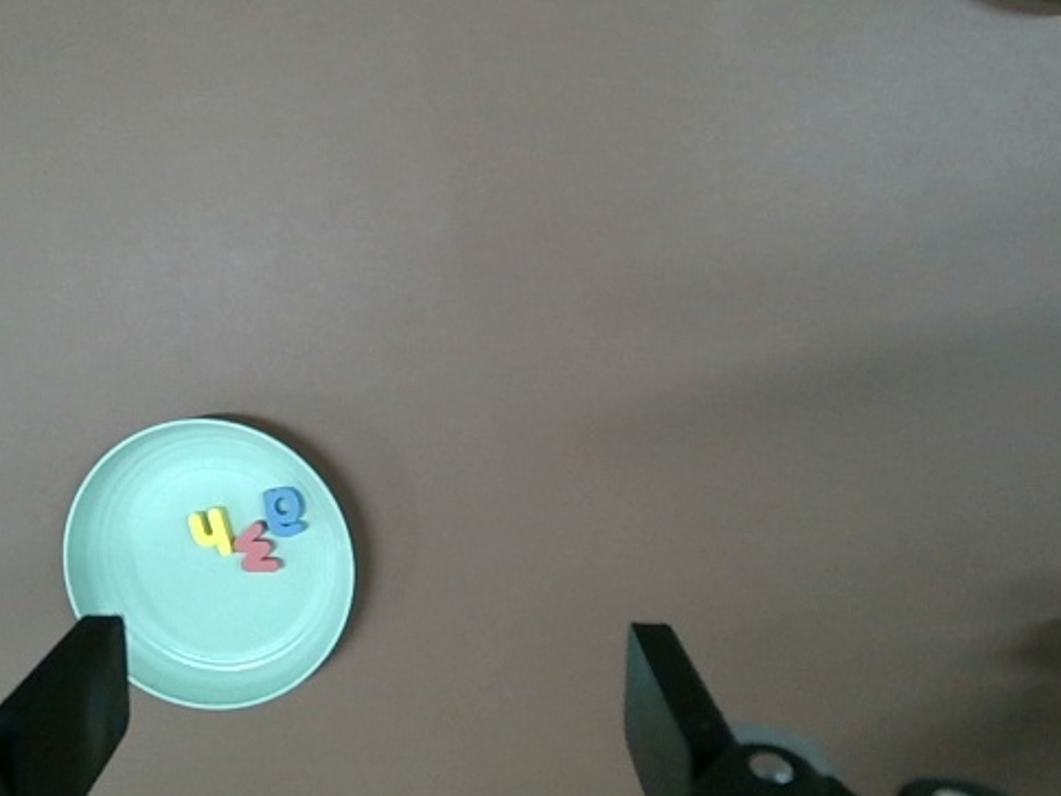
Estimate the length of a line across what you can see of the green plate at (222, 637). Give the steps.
Real size ≈ 20.1 cm
Edge pixels: (117, 445), (306, 679)
Size in the image = √((306 - 117)² + (679 - 445)²) = 301 px
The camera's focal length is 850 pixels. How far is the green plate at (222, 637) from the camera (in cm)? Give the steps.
Distance from the camera = focal length × real size / size in the image = 850 × 20.1 / 301 = 56.8 cm
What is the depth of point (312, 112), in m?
0.56
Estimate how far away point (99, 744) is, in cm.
13.8
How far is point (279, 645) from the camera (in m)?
0.58
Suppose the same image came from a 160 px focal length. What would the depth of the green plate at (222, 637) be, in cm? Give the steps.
Distance from the camera = focal length × real size / size in the image = 160 × 20.1 / 301 = 10.7 cm
